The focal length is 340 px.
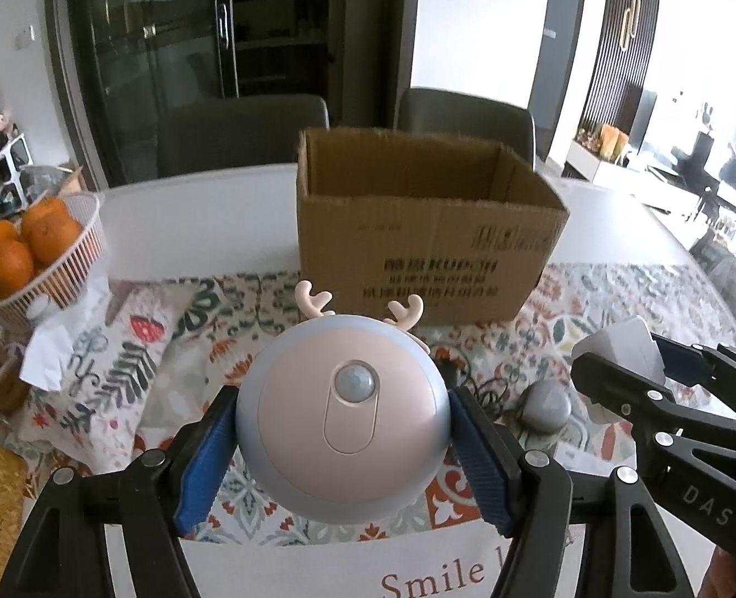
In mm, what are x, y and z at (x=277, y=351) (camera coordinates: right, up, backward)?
(-28, -16, -102)

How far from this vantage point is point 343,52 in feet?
4.139

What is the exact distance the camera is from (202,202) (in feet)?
1.622

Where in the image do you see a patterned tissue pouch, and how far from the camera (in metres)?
(122, 360), 0.235 metres

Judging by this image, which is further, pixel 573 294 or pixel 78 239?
pixel 573 294

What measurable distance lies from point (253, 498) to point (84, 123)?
69.78 inches

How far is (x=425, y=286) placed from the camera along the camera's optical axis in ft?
0.997

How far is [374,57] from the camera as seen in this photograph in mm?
1287

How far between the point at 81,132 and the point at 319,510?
1.826 meters

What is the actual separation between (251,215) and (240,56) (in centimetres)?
291.2

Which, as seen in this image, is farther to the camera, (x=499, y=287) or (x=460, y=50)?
(x=460, y=50)

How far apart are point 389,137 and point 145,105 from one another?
4.893ft

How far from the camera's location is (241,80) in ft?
8.130

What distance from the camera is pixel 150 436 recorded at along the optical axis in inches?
9.52

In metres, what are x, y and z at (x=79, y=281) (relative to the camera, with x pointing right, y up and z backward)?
(-0.377, 0.026, -0.328)

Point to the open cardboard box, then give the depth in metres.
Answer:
[420,238], 0.261 metres

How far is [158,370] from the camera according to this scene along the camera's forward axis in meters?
0.288

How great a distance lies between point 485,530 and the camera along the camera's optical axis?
217 mm

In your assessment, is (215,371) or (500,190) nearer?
(215,371)
